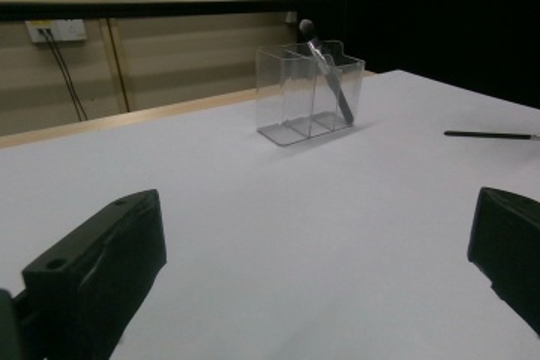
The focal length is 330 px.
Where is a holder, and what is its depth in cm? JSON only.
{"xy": [308, 83], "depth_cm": 35.8}
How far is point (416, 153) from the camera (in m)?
0.383
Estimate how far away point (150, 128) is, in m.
0.407
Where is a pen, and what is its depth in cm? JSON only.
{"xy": [494, 135], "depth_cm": 43.2}
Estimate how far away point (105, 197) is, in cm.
28.8
